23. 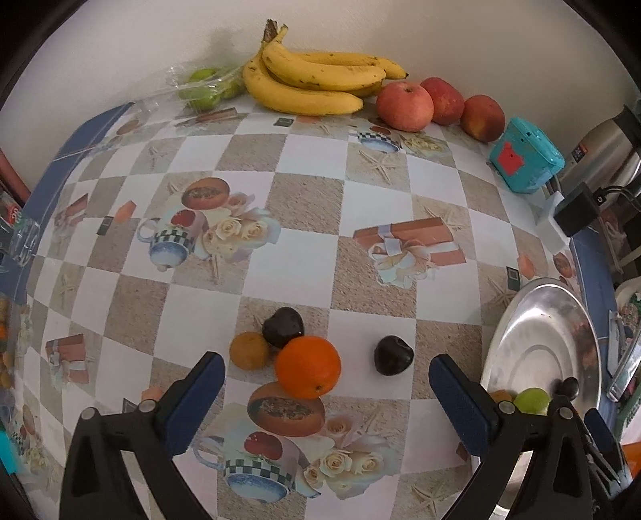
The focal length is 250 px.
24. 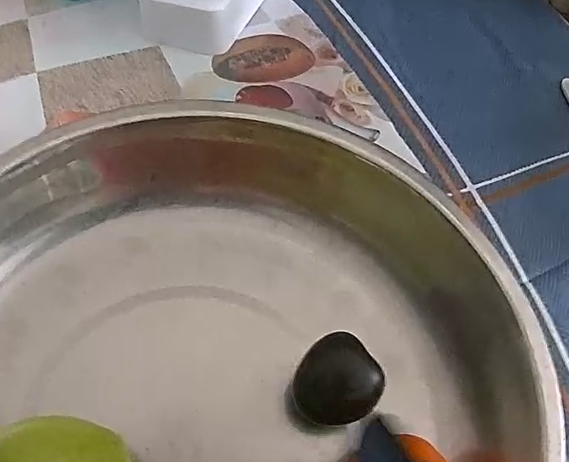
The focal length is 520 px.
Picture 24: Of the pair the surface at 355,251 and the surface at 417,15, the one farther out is the surface at 417,15.
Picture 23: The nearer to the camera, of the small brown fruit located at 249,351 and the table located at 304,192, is the small brown fruit.
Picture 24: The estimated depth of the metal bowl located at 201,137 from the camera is 0.187m.
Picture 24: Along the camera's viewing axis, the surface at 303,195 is 0.193m out.
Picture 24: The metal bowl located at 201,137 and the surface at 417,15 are 0.186m apart.
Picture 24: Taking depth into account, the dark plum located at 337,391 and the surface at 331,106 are 0.139m apart.
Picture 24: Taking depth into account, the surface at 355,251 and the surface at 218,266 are 0.051m apart.
